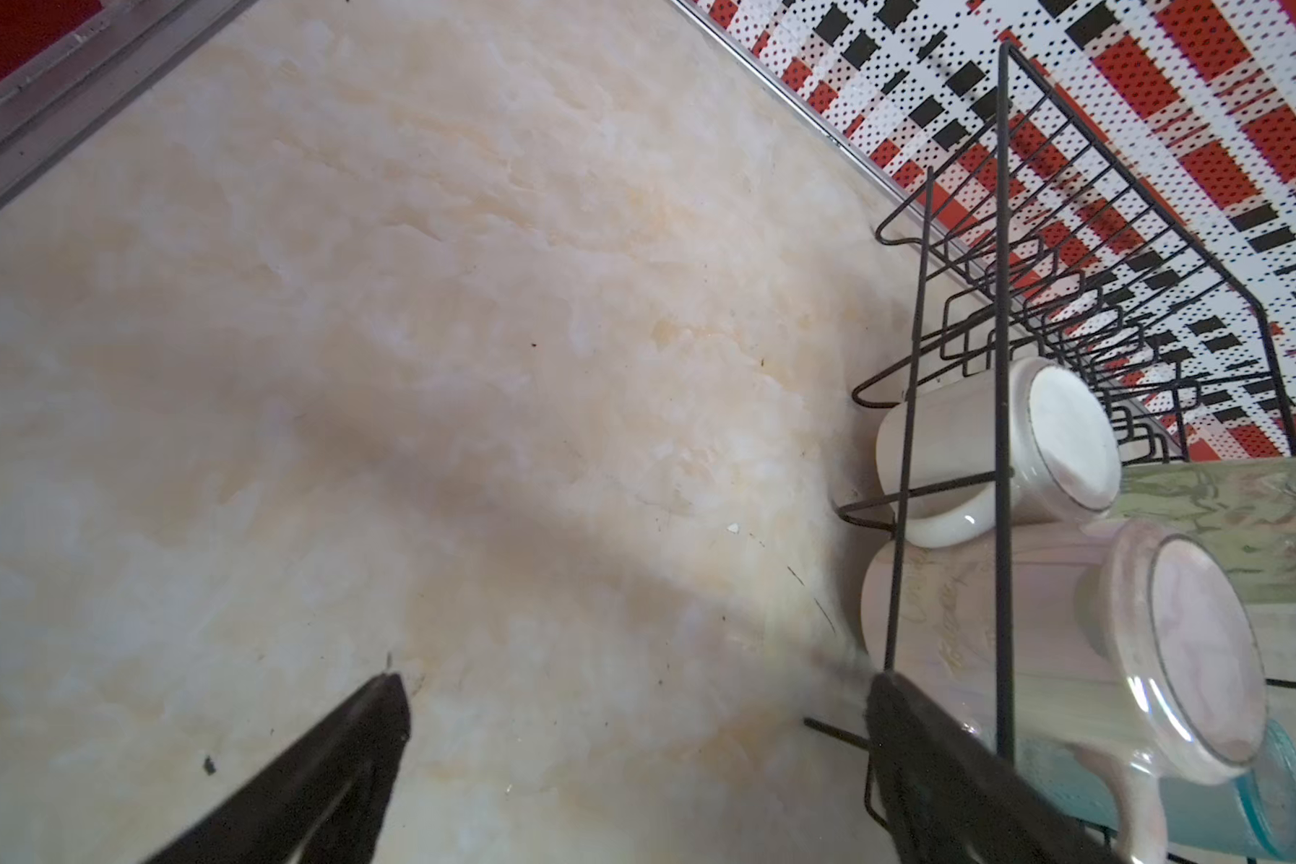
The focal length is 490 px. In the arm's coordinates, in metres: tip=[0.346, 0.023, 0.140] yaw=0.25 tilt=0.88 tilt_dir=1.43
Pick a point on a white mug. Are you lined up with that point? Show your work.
White mug: pixel (1066, 461)
Going straight down, the gripper lands at: (499, 653)
Offset right in the picture ≈ 0.237 m
Offset up in the picture ≈ 0.075 m
Picture right, in the arm's axes = (cos(yaw), sin(yaw)) = (cos(0.25), sin(0.25)) = (0.969, 0.247)
Picture up, in the arm's axes = (-sin(yaw), cos(yaw)) = (-0.247, 0.969)
Move = offset right * picture right + offset up * picture up = 0.237 * (0.969, 0.247) + 0.075 * (-0.247, 0.969) = (0.211, 0.131) m
New position = tip + move = (0.346, 0.023) + (0.211, 0.131) = (0.557, 0.154) m
Distance to move = sqrt(0.211^2 + 0.131^2) = 0.248 m
Lined up (within 0.02 m)? 0.248 >= 0.02, so no
